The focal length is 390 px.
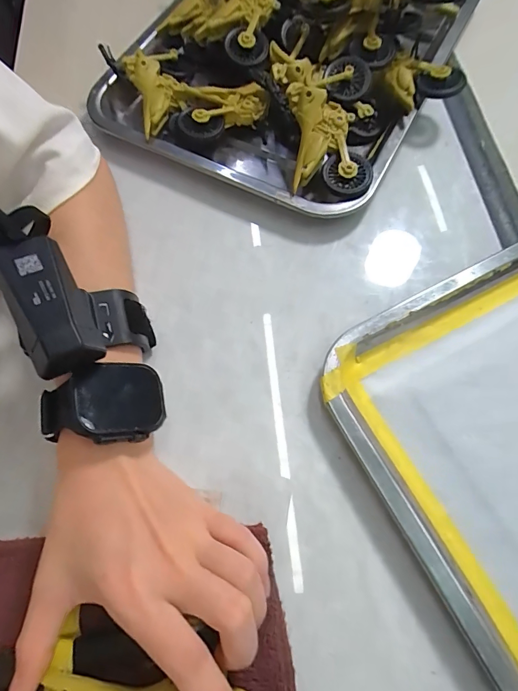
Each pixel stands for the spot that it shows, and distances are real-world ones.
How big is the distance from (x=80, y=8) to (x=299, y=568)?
0.698m

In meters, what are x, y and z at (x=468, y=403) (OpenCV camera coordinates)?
(0.135, 0.037, 0.252)

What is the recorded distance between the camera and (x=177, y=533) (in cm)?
20.4

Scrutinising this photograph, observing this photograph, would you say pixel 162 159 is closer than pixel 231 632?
No

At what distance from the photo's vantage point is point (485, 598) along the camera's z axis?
0.700 ft

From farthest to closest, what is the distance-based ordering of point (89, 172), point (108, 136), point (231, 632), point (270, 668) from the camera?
point (108, 136) > point (89, 172) > point (270, 668) > point (231, 632)

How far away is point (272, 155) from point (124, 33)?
0.318 m

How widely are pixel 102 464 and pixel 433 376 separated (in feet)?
0.688

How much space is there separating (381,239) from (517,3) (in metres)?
0.357

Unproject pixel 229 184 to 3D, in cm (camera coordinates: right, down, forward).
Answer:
(-2.3, -12.7, 31.0)

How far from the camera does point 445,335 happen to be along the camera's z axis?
27.2cm

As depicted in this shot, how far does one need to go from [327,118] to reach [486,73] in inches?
11.78

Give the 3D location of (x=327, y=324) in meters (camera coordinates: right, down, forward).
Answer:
(0.049, -0.015, 0.283)

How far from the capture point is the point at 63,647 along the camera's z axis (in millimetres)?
204

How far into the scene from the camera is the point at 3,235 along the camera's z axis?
196 millimetres

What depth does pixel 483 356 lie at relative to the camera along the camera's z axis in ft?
0.867

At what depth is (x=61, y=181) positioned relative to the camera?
0.796 ft

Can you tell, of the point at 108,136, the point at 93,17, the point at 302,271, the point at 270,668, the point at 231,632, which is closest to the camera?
the point at 231,632

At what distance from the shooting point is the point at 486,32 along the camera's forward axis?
415 mm

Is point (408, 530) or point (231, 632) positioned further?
point (408, 530)

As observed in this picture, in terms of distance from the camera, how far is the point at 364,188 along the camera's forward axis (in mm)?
295

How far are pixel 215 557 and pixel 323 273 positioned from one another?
0.201 m

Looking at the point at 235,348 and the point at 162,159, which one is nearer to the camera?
the point at 235,348
